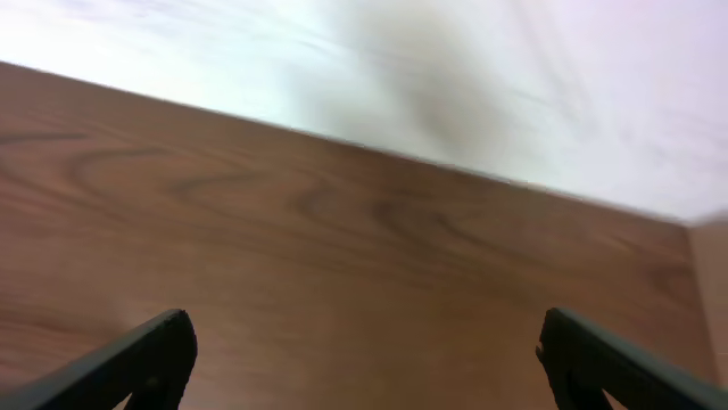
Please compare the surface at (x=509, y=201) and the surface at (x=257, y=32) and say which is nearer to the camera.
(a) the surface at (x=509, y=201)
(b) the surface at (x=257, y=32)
b
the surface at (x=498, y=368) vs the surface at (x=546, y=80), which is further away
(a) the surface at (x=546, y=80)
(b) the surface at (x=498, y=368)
b
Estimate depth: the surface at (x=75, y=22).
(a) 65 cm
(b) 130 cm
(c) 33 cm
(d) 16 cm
c
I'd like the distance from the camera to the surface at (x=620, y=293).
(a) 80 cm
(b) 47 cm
b
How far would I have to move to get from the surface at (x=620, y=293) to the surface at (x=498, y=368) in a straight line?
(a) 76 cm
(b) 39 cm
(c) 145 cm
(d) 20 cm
d
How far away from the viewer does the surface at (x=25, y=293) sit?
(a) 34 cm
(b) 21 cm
a
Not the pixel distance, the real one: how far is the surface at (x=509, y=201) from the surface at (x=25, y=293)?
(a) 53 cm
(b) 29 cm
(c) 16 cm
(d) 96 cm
a
